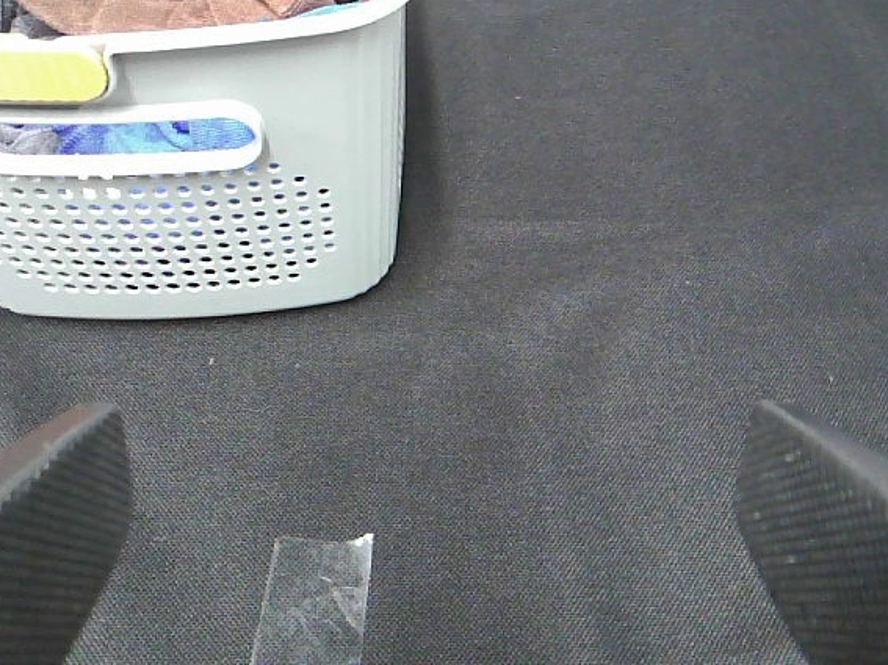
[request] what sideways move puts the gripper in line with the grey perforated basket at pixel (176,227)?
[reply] 12.0 cm left
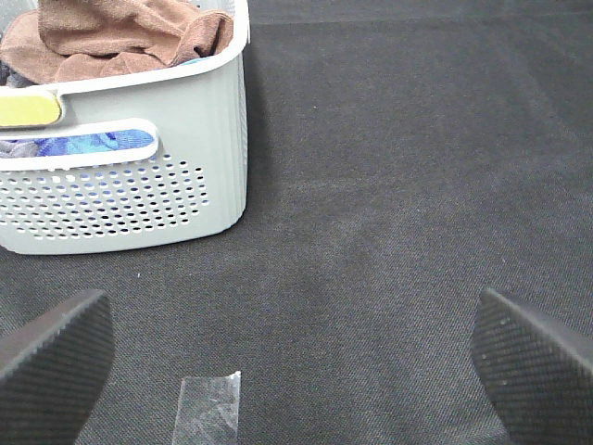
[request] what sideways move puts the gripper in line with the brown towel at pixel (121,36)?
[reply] 16.7 cm left
